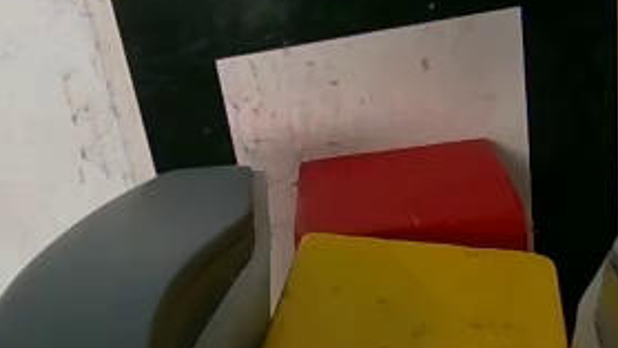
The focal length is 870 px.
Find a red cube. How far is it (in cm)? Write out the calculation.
Location: (448, 191)
Endpoints: (301, 188), (517, 195)
Size in the image = sqrt((517 - 301)^2 + (195 - 188)^2) = 216 px
True size ≈ 4.2 cm
Distance = focal length * true size / size in the image = 870 * 4.2 / 216 = 16.9 cm
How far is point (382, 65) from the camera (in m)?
0.18
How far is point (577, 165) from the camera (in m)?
0.18
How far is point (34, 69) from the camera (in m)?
0.18
